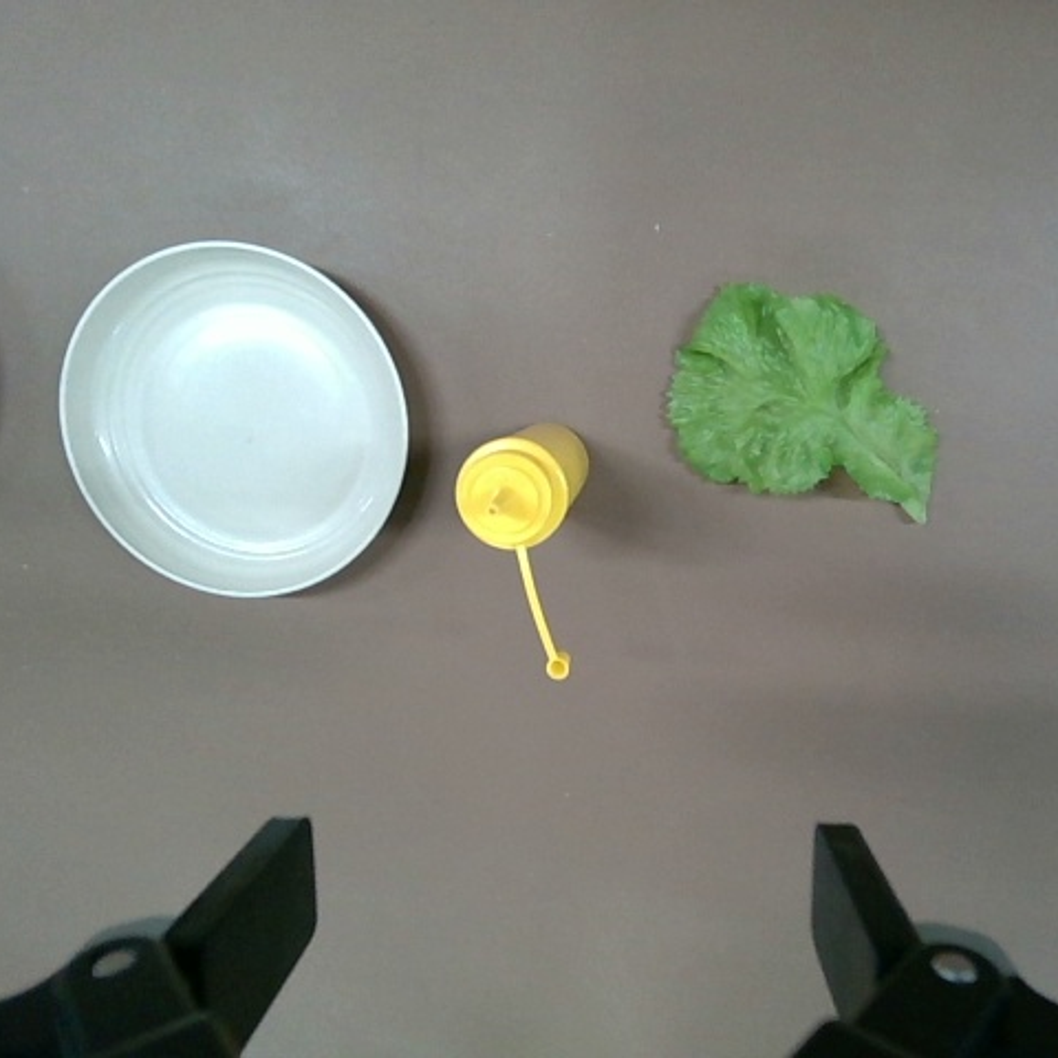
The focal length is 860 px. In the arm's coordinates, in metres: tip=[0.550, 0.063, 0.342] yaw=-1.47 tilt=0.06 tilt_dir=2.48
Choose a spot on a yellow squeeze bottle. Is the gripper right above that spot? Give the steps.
Yellow squeeze bottle: pixel (521, 483)
Spot straight below the gripper: (628, 539)
Error right in the image ≈ -0.038 m
Error up in the image ≈ 0.049 m
Image right, in the arm's axes = (cos(yaw), sin(yaw)) = (cos(-1.47), sin(-1.47)) = (0.101, -0.995)
Image up, in the arm's axes = (-sin(yaw), cos(yaw)) = (0.995, 0.101)
Move = error right × image right + error up × image up = -0.038 × (0.101, -0.995) + 0.049 × (0.995, 0.101) = (0.045, 0.043) m
New position = tip + move = (0.550, 0.063) + (0.045, 0.043) = (0.595, 0.106) m
Length of the move = √(0.045² + 0.043²) = 0.062 m
Lined up (within 0.02 m)? 0.062 ≥ 0.02, so no
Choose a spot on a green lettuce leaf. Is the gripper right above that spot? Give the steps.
Green lettuce leaf: pixel (776, 402)
Spot straight below the gripper: (628, 539)
Error right in the image ≈ 0.084 m
Error up in the image ≈ 0.080 m
Image right, in the arm's axes = (cos(yaw), sin(yaw)) = (cos(-1.47), sin(-1.47)) = (0.101, -0.995)
Image up, in the arm's axes = (-sin(yaw), cos(yaw)) = (0.995, 0.101)
Move = error right × image right + error up × image up = 0.084 × (0.101, -0.995) + 0.080 × (0.995, 0.101) = (0.088, -0.075) m
New position = tip + move = (0.550, 0.063) + (0.088, -0.075) = (0.638, -0.012) m
Length of the move = √(0.088² + (-0.075)²) = 0.116 m
Lined up (within 0.02 m)? 0.116 ≥ 0.02, so no
